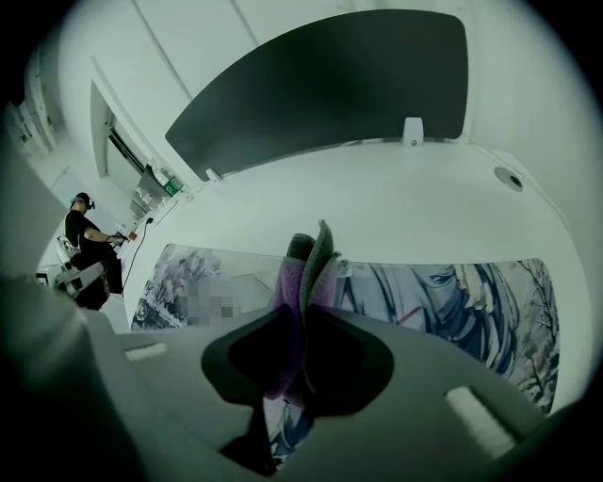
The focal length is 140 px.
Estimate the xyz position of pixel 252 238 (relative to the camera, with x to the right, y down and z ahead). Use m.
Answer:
(-0.078, 0.004, 0.214)

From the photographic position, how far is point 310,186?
9.38 inches

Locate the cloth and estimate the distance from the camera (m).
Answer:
(315, 253), 0.109 m

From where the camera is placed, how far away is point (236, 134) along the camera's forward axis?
0.993ft

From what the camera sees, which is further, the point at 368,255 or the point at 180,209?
the point at 180,209

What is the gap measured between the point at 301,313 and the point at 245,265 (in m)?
0.120

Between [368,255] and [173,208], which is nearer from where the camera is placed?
[368,255]

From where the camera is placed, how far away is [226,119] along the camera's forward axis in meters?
0.266

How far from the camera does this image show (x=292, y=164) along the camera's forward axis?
1.037 ft

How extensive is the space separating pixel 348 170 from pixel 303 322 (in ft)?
0.779

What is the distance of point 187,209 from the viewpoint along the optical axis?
446 mm

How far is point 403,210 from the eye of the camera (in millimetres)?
151

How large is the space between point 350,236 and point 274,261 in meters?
0.097

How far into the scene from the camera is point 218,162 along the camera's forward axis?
395 millimetres

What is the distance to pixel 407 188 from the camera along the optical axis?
0.166 meters

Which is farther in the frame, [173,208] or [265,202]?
[173,208]

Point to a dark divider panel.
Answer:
(329, 85)

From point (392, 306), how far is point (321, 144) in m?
0.329

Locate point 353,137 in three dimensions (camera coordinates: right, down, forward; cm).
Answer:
(10.9, -20.7, 25.7)
